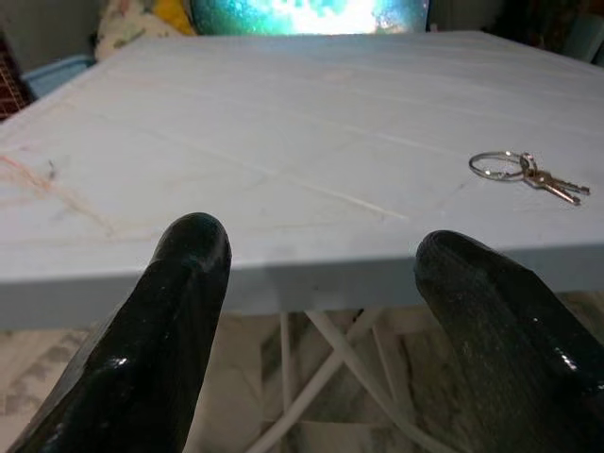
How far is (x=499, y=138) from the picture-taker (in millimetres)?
355

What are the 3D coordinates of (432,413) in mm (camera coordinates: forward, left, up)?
(888, -298, -436)

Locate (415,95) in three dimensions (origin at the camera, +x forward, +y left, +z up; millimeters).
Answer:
(466, -136, 160)

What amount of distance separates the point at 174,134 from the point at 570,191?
348 millimetres

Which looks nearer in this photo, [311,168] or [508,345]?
[508,345]

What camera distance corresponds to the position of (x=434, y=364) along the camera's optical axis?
988 millimetres

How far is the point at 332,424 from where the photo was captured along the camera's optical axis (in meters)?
0.871

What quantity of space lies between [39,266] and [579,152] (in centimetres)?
41.8

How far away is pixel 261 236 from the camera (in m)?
0.244

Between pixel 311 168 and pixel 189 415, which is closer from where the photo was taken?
pixel 189 415

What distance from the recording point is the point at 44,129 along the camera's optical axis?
40.4cm

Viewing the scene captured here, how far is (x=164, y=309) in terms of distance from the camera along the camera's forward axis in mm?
63

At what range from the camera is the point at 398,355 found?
1012mm

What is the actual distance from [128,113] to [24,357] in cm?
95.3

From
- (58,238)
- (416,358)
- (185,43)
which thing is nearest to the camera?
(58,238)

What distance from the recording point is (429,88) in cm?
49.2

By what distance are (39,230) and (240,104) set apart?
267 millimetres

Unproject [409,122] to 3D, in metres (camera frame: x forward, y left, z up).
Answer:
(0.394, -0.108, 0.108)

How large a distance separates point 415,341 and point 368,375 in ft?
1.610

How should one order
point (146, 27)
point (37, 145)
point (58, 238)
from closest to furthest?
point (58, 238)
point (37, 145)
point (146, 27)

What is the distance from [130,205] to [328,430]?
2.539ft

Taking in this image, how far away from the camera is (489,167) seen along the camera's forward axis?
30.7 cm

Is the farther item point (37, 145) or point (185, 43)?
point (185, 43)
